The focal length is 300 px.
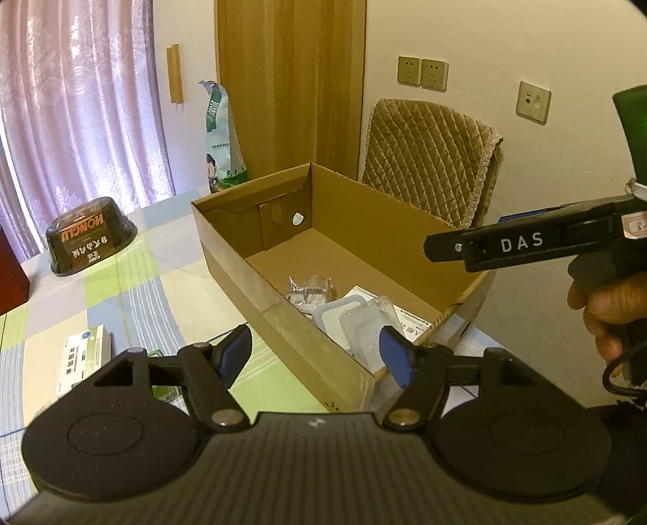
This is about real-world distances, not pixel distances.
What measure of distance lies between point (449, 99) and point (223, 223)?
26.91 inches

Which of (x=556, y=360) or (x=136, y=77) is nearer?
(x=556, y=360)

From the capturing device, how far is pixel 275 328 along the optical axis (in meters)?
0.29

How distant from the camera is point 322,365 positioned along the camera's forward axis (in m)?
0.24

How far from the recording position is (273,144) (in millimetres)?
801

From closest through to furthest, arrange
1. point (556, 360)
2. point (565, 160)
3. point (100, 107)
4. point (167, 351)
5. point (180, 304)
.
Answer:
1. point (167, 351)
2. point (180, 304)
3. point (565, 160)
4. point (556, 360)
5. point (100, 107)

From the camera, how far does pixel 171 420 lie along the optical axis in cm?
5.4

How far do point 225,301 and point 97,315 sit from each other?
218mm

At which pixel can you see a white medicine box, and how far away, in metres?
(83, 355), 0.276 metres

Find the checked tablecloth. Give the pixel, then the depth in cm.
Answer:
(134, 291), 42.0 cm

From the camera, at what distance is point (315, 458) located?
0.05m

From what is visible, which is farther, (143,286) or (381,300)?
(143,286)

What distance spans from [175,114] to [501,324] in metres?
1.39

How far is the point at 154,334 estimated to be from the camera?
0.36 m

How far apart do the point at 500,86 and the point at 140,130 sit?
1445 mm

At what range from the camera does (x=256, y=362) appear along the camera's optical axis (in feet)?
1.10

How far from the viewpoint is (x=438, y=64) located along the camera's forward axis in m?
0.66

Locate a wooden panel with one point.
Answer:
(289, 81)

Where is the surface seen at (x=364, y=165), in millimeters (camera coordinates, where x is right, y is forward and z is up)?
(171, 1035, 329)

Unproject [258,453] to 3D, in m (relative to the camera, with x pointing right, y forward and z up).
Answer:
(-0.011, 0.049, -0.038)
